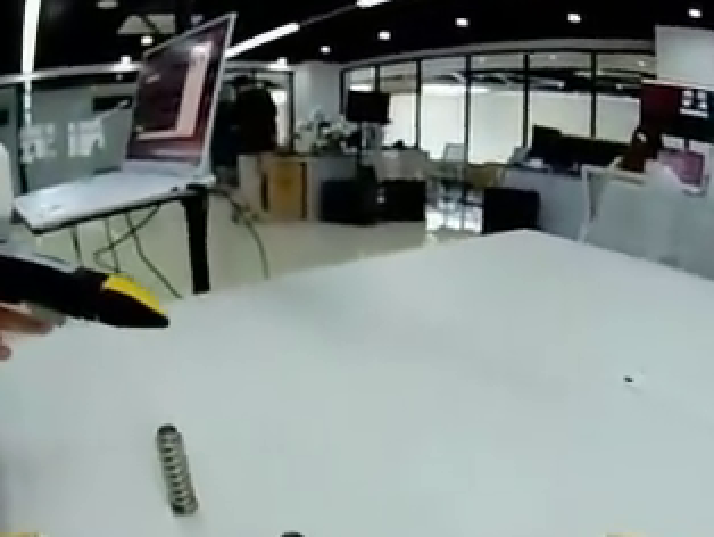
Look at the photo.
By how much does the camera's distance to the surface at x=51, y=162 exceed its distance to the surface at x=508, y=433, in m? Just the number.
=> 3.834
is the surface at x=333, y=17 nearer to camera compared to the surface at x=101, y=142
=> no
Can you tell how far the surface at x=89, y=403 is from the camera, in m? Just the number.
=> 0.355
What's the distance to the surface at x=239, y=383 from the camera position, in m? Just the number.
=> 0.402
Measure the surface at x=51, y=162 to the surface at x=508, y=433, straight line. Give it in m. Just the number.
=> 5.160
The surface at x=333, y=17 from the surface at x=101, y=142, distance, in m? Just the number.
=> 3.034
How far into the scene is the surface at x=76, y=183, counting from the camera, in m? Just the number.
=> 0.768
